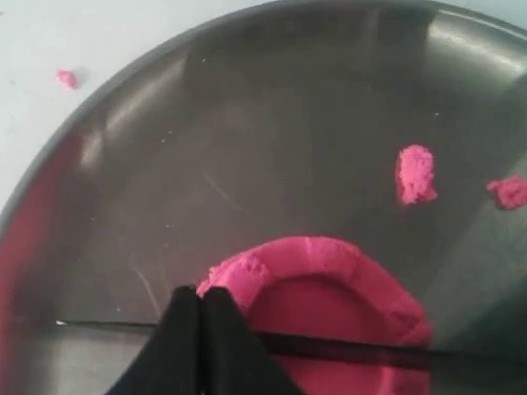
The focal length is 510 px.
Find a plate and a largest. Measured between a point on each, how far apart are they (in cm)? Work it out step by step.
Plate: pixel (177, 150), depth ≈ 18.7 cm
Largest: pixel (415, 174), depth ≈ 18.6 cm
Difference in the image plane ≈ 8.7 cm
Depth difference = 18.7 - 18.6 = 0.1 cm
Straight-line distance = √(difference in the image plane² + depth difference²) = √(8.7² + 0.1²) = 8.7 cm
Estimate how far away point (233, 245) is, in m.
0.18
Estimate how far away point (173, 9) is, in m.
0.21
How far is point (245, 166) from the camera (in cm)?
18.8
